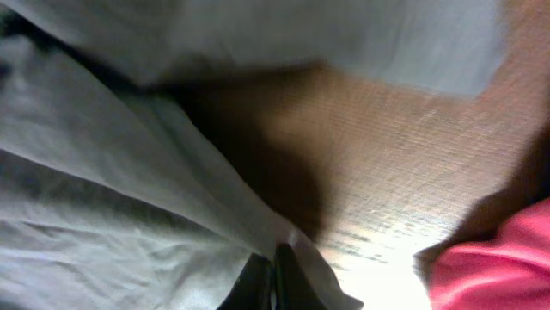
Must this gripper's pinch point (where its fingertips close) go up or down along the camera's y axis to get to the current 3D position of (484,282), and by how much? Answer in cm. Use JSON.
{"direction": "down", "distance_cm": 2.1}

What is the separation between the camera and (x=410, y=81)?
0.406ft

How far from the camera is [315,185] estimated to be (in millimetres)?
145

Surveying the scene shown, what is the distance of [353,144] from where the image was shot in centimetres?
13.6

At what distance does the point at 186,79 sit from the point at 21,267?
183mm

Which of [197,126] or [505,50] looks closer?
[505,50]

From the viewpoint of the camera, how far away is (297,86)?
5.36 inches

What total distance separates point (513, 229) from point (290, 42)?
125 millimetres

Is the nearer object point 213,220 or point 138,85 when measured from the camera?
point 213,220

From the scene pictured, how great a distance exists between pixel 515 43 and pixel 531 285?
0.322ft

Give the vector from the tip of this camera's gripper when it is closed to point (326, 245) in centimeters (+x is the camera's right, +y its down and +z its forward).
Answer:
(2.9, 1.5, 5.6)

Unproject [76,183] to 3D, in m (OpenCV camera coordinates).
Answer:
(-0.111, 0.017, 0.156)

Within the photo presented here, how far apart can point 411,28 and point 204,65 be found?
0.096m

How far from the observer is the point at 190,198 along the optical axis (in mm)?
120

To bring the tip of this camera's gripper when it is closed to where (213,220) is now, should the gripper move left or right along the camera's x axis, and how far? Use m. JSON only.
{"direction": "left", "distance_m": 0.025}

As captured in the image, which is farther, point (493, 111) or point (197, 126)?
point (197, 126)

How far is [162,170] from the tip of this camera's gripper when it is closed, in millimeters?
61

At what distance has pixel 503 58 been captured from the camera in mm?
114

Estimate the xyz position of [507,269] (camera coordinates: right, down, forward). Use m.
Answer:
(0.099, 0.048, 0.116)

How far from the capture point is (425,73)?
0.397ft

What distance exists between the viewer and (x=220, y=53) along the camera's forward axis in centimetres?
13.6

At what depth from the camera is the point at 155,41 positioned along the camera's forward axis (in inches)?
5.33

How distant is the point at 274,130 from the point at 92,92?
0.281ft

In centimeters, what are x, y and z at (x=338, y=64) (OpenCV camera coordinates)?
(3.0, -4.2, 12.9)
